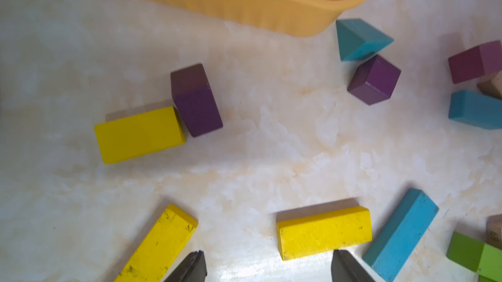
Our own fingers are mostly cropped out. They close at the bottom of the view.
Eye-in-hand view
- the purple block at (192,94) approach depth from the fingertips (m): 0.10
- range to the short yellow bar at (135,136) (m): 0.16
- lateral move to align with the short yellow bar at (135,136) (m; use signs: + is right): -0.10
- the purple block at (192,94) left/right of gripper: left
